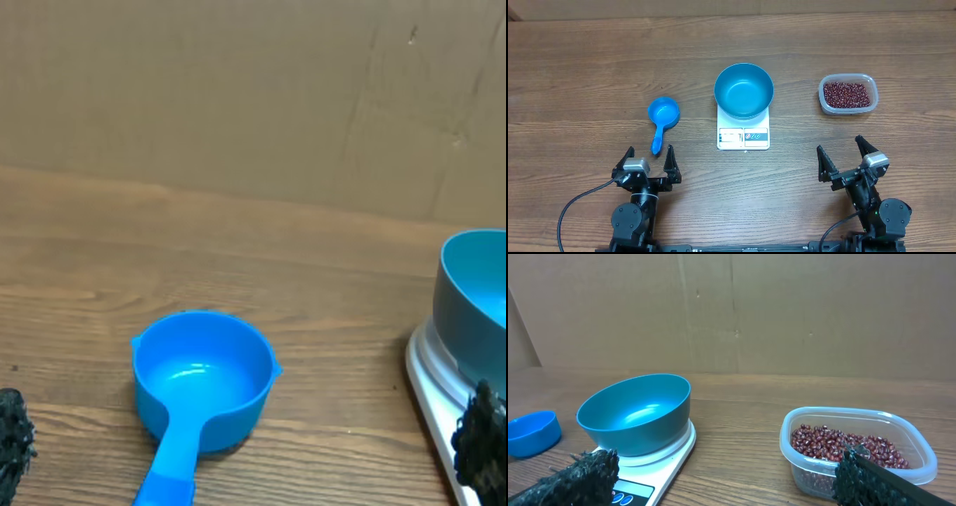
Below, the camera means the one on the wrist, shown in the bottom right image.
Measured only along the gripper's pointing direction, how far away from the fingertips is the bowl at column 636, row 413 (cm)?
roughly 27.9 cm

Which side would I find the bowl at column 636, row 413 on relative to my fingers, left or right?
left

